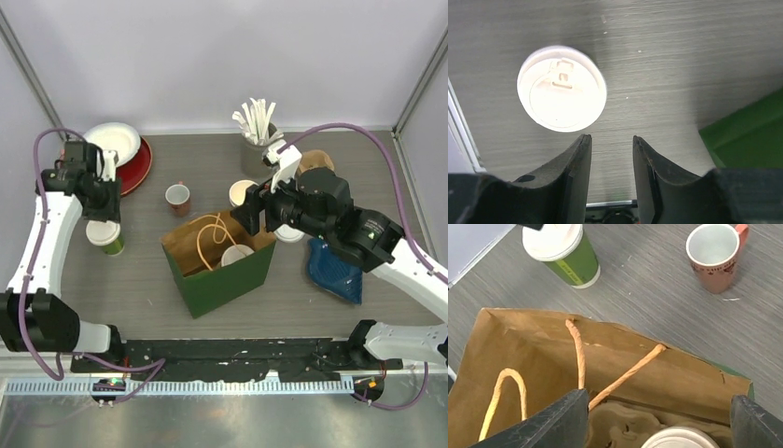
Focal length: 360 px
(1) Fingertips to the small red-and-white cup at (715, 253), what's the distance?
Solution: 390 millimetres
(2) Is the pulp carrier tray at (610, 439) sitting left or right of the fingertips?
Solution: left
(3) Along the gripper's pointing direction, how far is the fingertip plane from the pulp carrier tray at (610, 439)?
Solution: 137 millimetres
